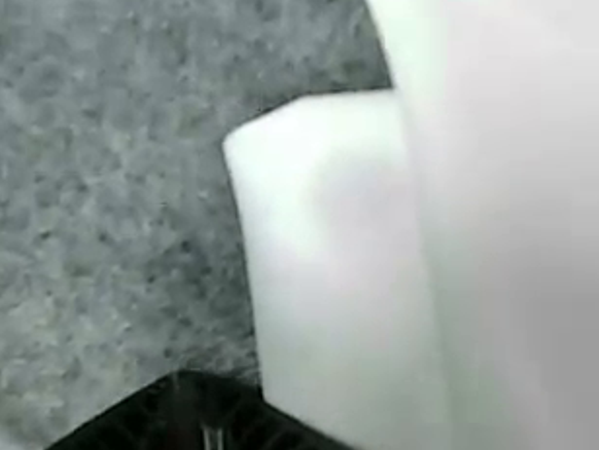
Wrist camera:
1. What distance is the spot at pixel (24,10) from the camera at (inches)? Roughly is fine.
Close to 4 inches.
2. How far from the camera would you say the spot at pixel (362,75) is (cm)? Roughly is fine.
About 11 centimeters from the camera.
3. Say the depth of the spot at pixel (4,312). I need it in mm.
Somewhere near 117 millimeters.
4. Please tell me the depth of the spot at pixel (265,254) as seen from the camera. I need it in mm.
I'd say 117 millimeters.
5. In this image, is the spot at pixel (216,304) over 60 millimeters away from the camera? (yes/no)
yes
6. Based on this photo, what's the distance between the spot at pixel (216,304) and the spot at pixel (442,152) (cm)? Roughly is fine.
Looks like 4 centimeters.
